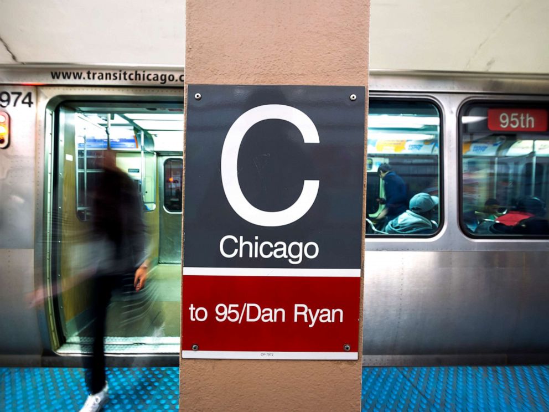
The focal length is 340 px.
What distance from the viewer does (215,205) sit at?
108cm

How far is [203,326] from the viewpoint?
108cm

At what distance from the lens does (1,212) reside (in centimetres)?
244

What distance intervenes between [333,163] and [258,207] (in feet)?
0.92

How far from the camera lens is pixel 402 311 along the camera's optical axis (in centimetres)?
251

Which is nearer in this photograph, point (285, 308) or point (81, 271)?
point (285, 308)

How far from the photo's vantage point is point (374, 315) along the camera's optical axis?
98.7 inches

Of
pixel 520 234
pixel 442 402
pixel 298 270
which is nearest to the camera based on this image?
pixel 298 270

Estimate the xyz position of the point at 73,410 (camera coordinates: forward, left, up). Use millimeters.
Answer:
(2137, 1267, -1288)

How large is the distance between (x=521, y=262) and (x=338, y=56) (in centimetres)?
242

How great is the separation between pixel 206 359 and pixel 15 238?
2157mm

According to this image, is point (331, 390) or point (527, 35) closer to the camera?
point (331, 390)

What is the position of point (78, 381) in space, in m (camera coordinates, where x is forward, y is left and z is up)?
(2.41, 1.39, -1.25)

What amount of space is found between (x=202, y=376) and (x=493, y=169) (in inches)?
102

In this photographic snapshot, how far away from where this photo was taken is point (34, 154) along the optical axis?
8.02 feet

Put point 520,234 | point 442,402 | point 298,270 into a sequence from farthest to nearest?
point 520,234, point 442,402, point 298,270

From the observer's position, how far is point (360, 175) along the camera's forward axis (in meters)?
1.08

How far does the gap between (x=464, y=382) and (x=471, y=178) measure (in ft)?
4.88

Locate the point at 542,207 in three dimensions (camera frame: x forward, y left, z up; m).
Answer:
(2.68, -2.12, -0.02)

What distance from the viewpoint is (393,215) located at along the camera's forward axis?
2.61 metres

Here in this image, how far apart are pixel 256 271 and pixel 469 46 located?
2.40 meters

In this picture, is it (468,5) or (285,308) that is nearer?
(285,308)

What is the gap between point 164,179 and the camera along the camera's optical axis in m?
5.22
